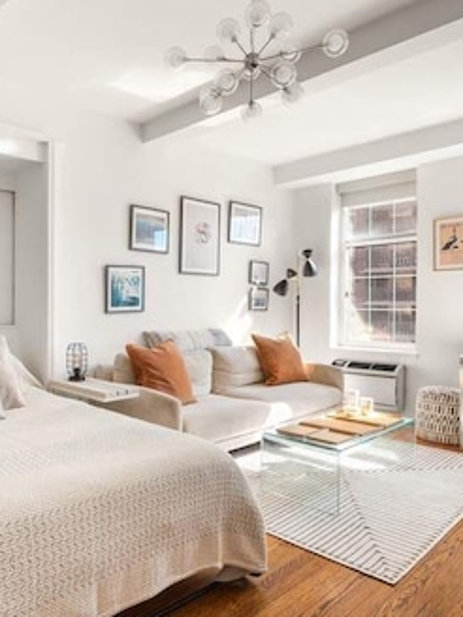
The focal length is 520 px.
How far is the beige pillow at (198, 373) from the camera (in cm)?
414.1
